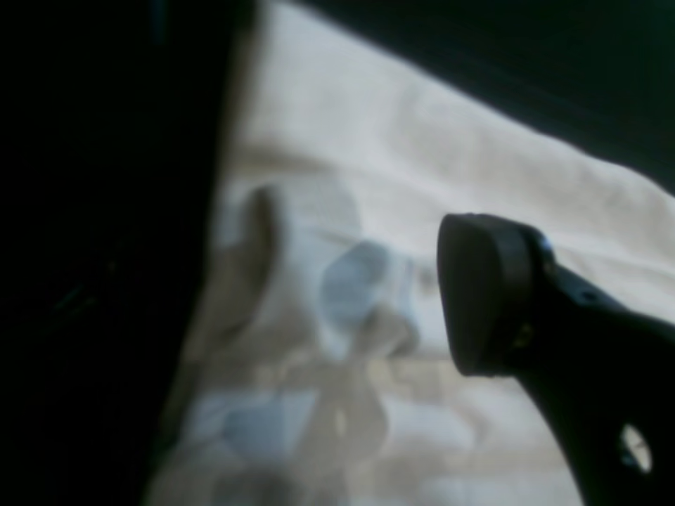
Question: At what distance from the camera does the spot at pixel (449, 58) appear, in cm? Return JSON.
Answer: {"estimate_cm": 16.3}

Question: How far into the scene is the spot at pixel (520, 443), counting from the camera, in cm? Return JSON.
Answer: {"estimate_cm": 16.7}

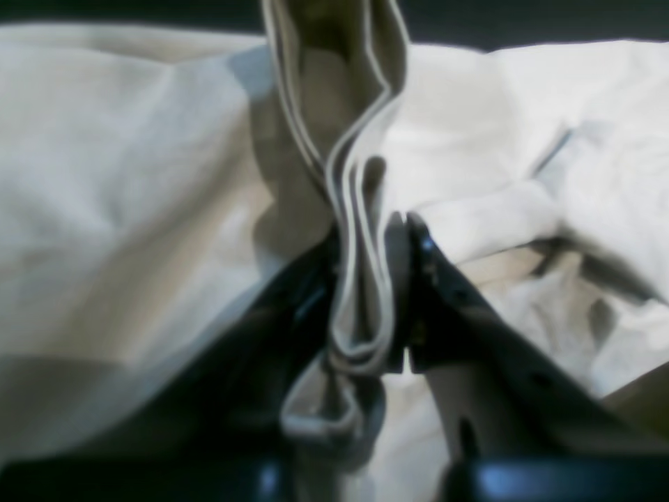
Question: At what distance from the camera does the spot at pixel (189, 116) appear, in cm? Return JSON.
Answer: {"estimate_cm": 13.1}

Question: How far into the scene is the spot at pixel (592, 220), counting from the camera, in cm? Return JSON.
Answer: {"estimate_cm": 18.9}

